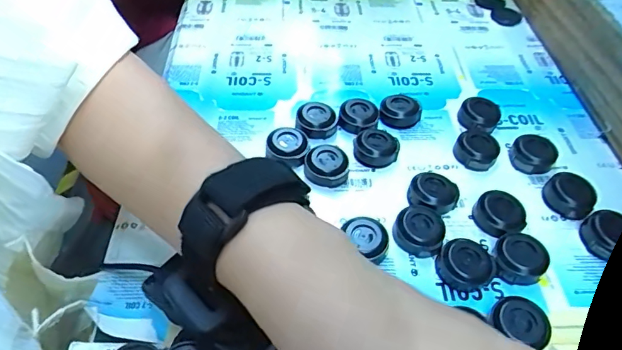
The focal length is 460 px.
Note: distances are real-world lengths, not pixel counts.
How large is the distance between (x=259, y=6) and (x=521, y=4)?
271mm

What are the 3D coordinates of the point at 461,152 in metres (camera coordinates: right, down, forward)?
(0.108, -0.016, 0.327)

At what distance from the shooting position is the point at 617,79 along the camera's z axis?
13.19 inches

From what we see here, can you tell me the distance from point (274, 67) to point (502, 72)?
0.656 ft

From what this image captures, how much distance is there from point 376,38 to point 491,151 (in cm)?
16.9

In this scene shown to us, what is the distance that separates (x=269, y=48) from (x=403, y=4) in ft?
0.54

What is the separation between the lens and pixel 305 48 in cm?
41.7

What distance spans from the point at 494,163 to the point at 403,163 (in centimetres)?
6.3

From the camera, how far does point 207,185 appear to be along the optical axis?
0.18m

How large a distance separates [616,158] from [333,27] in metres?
0.26

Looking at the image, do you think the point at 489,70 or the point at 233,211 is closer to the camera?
the point at 233,211

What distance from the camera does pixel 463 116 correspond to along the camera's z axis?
35.3cm

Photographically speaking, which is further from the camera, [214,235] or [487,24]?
[487,24]

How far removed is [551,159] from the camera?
320 millimetres

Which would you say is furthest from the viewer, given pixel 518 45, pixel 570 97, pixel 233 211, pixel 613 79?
pixel 518 45

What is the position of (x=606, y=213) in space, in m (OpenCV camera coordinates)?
(0.183, 0.024, 0.283)

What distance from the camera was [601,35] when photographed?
1.157 feet

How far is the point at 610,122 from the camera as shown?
0.34 meters

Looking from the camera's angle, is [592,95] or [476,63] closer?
[592,95]

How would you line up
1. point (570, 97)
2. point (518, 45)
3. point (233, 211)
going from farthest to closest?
point (518, 45), point (570, 97), point (233, 211)

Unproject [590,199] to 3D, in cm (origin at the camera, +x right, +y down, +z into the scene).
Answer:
(18.1, 1.6, 29.6)

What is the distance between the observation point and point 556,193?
301 mm

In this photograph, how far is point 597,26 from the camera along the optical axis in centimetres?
35.6
